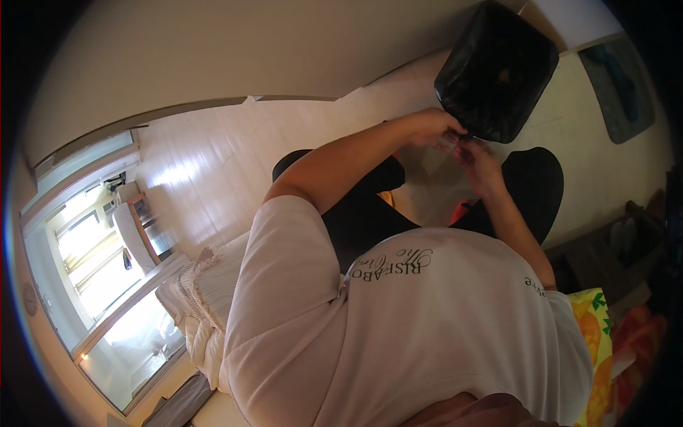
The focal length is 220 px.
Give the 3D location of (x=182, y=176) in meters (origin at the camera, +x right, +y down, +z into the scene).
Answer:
(-1.226, -0.339, 1.269)

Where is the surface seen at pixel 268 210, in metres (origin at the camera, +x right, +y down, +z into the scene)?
(-0.094, -0.014, 0.249)

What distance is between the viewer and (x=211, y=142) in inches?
39.38

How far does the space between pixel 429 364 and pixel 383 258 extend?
0.377 ft

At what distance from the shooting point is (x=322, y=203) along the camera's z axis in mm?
314

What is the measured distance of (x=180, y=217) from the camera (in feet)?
5.29

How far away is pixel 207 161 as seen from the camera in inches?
42.59

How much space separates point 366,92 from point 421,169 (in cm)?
32.0

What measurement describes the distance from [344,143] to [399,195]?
1.704ft

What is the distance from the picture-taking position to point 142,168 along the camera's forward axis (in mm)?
1597

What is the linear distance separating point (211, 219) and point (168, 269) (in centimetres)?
97.5

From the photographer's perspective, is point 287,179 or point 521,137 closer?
point 287,179

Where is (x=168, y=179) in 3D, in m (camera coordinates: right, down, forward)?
(-1.529, -0.366, 1.395)

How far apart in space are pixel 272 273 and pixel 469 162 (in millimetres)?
389

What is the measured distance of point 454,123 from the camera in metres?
0.31

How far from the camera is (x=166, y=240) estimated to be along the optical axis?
2124mm

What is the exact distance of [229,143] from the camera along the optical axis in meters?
0.96

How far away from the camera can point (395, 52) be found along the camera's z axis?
1.550ft

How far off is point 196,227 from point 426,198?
5.760ft
